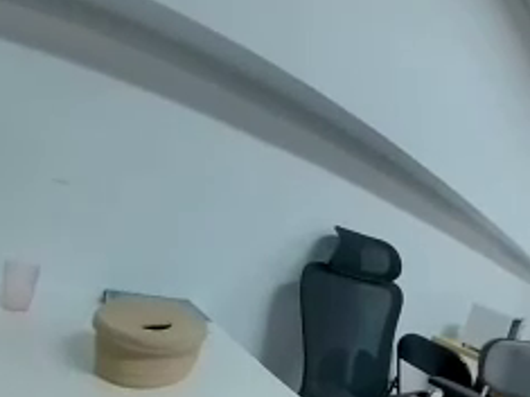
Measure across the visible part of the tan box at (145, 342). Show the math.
True span ≈ 17.7 cm
Edges: (95, 336), (198, 349)
Span in the image = √((198 − 95)² + (349 − 336)²) = 104 px
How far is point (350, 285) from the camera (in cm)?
118.8
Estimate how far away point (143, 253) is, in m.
0.918
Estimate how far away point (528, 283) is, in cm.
301.2
